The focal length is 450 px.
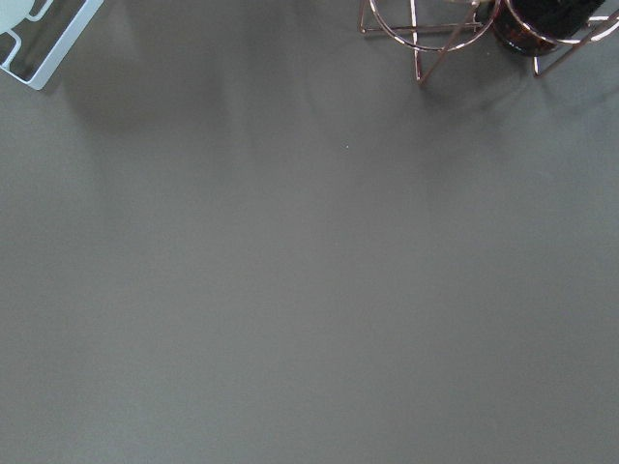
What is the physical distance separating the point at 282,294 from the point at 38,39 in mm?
271

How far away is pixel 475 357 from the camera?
0.335 meters

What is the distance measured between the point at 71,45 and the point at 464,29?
0.305m

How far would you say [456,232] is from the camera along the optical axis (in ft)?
1.116

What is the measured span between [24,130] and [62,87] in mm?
45

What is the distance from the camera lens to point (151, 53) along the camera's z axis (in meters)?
0.350

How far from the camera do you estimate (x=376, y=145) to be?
34.4 cm

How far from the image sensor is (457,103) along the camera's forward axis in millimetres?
345

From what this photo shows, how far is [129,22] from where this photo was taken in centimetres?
35.1

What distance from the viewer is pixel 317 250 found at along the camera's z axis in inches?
13.41

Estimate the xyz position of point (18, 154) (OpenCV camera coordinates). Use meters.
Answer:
(-0.225, -0.062, 0.347)

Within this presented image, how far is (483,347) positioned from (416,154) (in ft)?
0.504

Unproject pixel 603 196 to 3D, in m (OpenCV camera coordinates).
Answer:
(0.222, -0.029, 0.340)

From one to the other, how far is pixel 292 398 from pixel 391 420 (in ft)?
0.245

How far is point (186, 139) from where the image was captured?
34.6 cm

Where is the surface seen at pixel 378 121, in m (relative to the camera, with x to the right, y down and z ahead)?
(0.053, -0.087, 0.345)

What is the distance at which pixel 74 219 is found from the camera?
34.4 cm

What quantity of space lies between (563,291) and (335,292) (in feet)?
0.562
